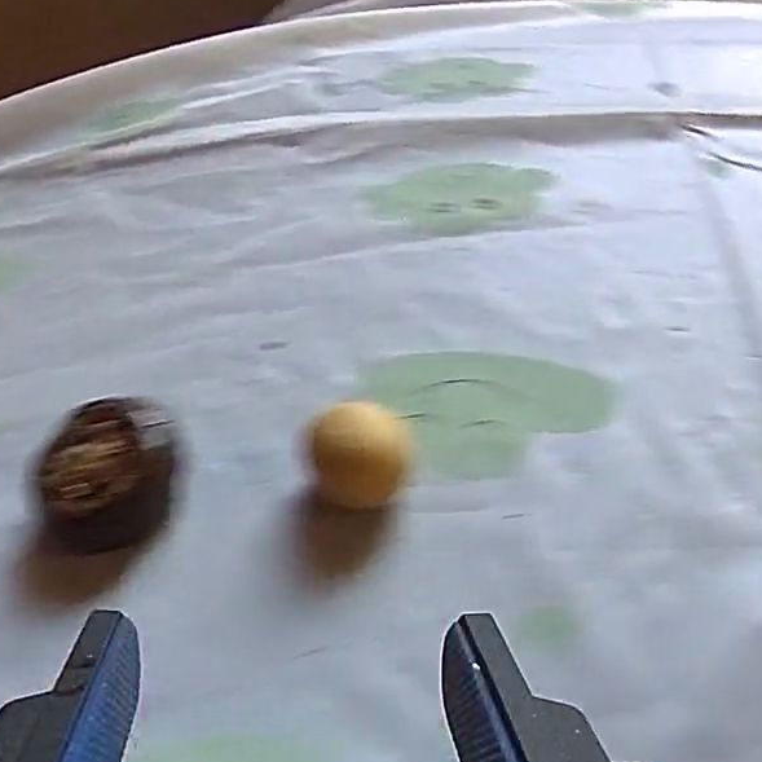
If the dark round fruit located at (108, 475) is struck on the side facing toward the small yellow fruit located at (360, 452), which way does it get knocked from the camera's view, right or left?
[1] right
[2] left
2
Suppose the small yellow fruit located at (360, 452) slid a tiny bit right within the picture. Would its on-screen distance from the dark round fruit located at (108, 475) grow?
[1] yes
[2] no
1
